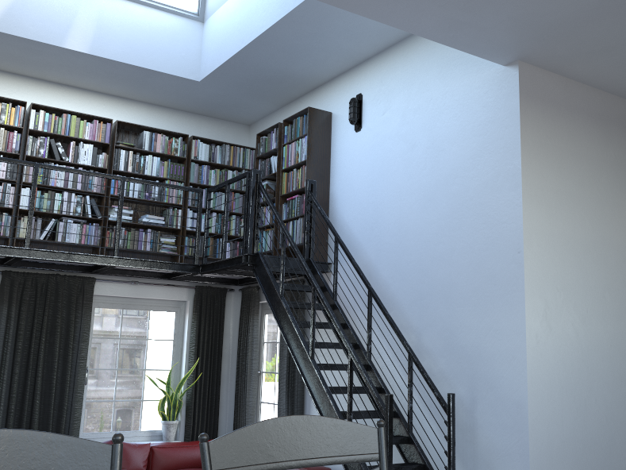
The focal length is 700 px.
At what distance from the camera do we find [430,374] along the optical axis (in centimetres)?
568

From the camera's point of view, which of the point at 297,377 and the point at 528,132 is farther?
the point at 297,377

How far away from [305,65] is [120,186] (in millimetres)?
2266

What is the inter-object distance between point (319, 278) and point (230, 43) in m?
2.56

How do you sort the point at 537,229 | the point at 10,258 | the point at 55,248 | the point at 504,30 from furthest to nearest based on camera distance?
the point at 55,248
the point at 10,258
the point at 537,229
the point at 504,30

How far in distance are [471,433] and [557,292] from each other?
122cm

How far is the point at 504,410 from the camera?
4.98 metres

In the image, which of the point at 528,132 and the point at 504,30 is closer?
the point at 504,30

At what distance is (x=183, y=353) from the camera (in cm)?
845

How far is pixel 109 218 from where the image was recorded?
787 cm

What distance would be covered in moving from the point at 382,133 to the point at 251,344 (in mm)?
3051

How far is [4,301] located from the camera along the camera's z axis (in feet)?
24.2

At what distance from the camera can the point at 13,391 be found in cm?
728

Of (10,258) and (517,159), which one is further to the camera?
(10,258)

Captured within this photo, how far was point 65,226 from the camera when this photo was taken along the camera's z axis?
25.0 ft

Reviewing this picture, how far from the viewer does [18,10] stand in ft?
22.5

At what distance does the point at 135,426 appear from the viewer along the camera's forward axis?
814 centimetres

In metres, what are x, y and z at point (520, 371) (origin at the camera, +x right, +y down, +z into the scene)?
(1.45, 0.95, 4.88)

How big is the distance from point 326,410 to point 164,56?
14.0 ft

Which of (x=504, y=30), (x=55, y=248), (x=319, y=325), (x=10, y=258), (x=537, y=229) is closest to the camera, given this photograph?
(x=504, y=30)

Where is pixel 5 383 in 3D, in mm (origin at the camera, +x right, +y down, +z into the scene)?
(-3068, 1485, 7272)

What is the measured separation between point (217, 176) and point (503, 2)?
16.1 ft

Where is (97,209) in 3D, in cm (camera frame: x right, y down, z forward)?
(-234, -28, 781)
